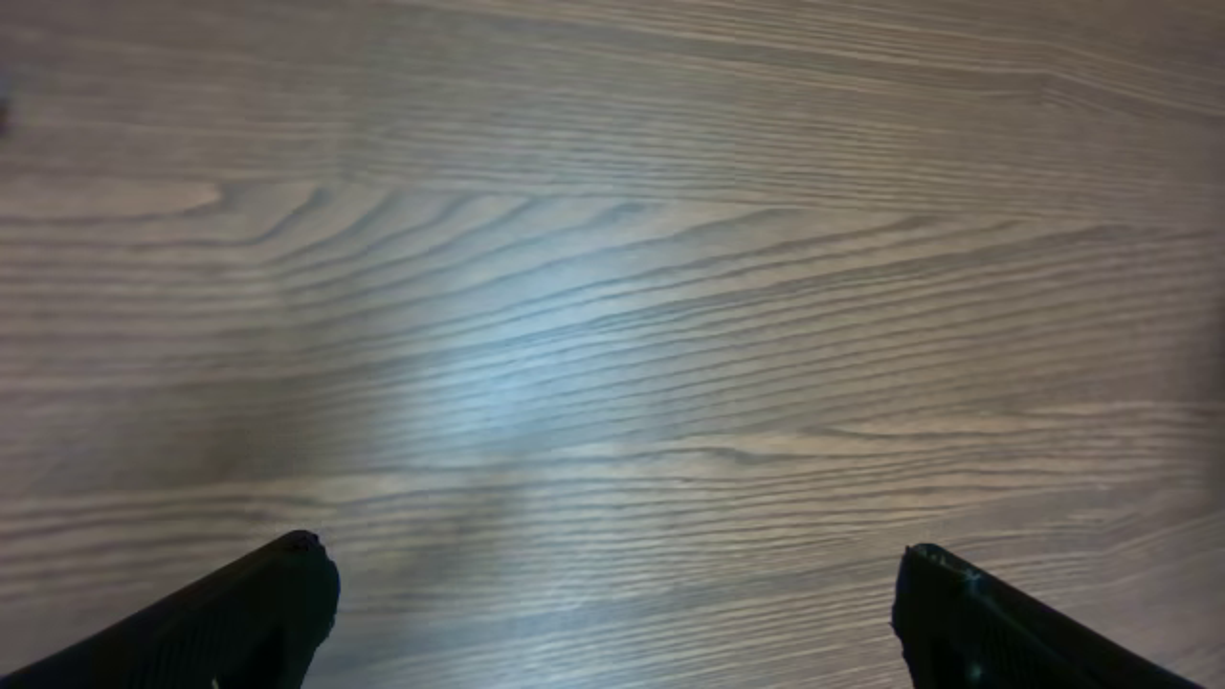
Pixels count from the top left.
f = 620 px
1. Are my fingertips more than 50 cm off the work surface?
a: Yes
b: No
b
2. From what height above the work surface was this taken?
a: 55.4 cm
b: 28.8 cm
b
